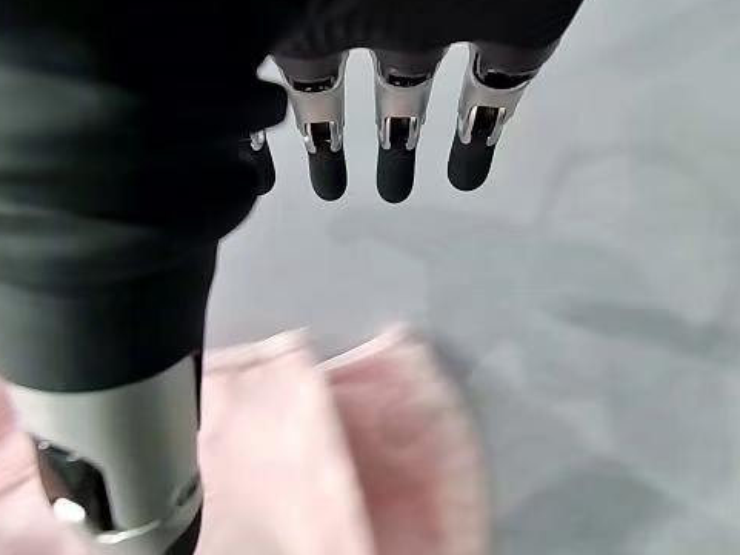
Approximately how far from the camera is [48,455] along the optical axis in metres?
0.071

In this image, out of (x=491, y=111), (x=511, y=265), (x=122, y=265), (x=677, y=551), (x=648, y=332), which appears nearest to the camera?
(x=122, y=265)

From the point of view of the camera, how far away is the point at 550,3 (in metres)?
0.086

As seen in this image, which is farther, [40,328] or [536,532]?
[536,532]

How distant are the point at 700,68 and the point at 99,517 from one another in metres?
0.423

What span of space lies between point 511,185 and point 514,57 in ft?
0.645

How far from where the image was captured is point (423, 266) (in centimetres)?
27.4

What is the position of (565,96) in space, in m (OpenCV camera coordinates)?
(0.116, -0.108, 0.304)

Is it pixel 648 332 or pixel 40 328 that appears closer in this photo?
pixel 40 328

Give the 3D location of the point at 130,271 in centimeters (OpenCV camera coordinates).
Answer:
(-3.1, -0.1, 6.1)

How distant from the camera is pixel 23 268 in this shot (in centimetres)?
5.6

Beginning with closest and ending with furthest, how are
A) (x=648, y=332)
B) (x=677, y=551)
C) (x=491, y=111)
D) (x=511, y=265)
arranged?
(x=491, y=111)
(x=511, y=265)
(x=648, y=332)
(x=677, y=551)

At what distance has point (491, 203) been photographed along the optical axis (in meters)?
0.289

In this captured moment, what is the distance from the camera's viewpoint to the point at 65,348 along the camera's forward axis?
6.3 cm

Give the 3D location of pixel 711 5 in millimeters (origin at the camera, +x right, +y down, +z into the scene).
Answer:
(229, -183, 349)

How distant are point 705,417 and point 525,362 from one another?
18.8 cm

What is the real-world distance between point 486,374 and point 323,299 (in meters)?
0.116

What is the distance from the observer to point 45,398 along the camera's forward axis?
6.6 centimetres

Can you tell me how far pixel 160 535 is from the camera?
0.082 m

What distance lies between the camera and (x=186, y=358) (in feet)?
0.252

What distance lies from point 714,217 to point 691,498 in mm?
219

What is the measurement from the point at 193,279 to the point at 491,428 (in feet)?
0.881

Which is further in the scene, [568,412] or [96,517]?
[568,412]
